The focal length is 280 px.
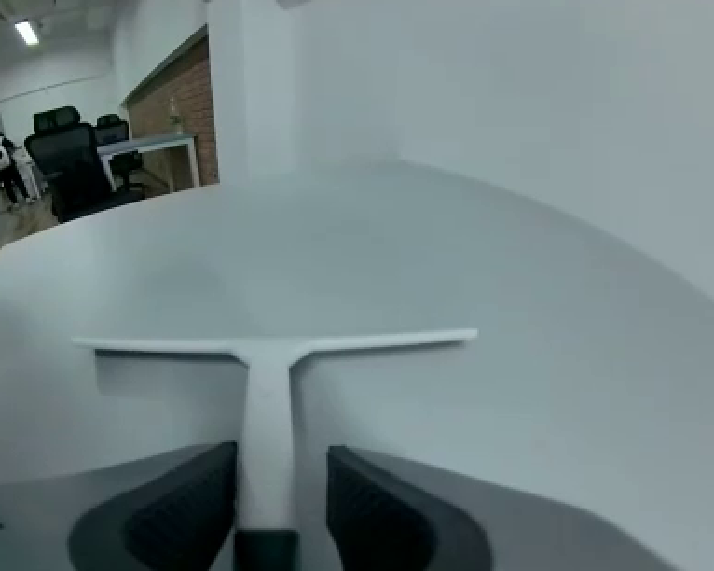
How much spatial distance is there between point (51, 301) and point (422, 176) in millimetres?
733

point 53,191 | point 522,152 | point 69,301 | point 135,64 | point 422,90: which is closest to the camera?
point 69,301

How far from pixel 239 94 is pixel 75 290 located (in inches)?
47.46

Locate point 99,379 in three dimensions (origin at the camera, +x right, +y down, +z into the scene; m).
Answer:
(-0.149, 0.055, 0.116)

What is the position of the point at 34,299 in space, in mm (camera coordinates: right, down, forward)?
(-299, 7, 158)

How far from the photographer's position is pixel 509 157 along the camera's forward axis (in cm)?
68.7

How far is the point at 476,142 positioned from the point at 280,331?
78.6cm

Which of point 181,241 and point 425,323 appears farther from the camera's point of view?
point 181,241

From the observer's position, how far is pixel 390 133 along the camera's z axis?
892 millimetres

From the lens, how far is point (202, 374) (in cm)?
13.7

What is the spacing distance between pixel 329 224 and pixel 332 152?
0.871 metres

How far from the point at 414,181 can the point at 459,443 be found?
0.583 m

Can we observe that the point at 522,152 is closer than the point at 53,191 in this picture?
Yes

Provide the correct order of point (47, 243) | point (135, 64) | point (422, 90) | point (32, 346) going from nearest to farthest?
point (32, 346) < point (47, 243) < point (422, 90) < point (135, 64)

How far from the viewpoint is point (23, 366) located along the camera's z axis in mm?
103

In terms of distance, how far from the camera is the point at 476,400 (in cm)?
15.3

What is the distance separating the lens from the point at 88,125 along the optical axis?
129.1cm

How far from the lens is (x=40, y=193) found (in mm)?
2925

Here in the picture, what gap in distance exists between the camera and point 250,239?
29.2 cm

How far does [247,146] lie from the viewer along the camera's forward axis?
3.674 feet

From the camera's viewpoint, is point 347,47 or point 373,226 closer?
point 373,226

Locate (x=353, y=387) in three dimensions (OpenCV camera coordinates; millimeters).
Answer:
(-1, 55, 149)

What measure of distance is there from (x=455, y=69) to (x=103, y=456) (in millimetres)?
972
